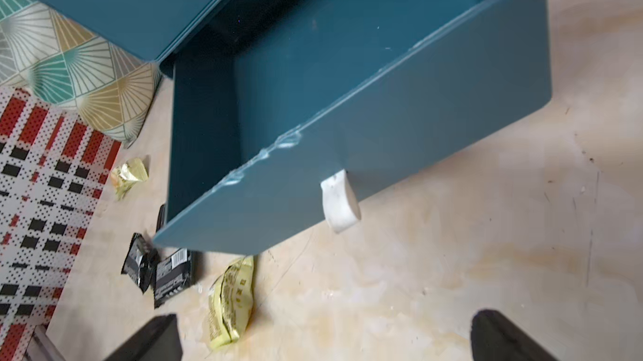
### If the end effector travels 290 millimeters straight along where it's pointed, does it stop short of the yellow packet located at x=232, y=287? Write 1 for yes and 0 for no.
0

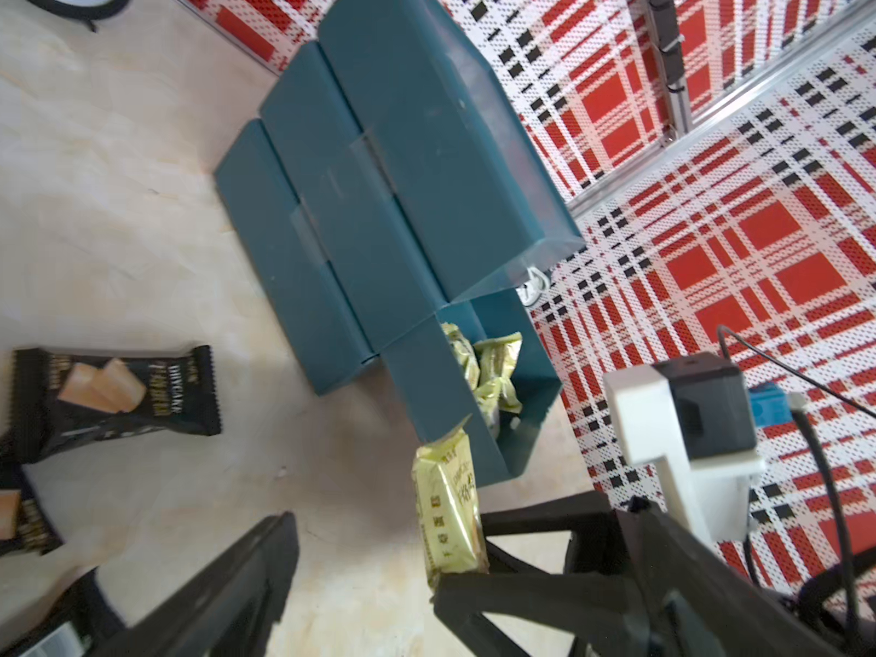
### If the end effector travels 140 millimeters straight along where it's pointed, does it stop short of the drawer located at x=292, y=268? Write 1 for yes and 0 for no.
1

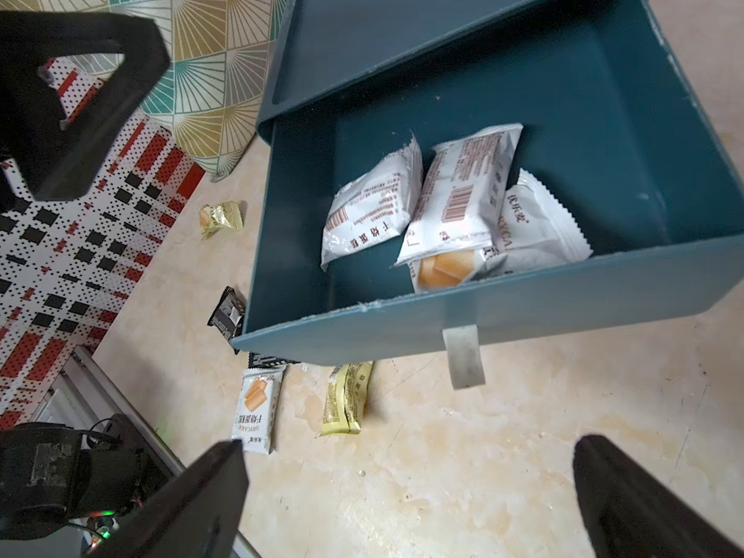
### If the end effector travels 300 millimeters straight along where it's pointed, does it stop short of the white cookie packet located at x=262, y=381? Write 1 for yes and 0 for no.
0

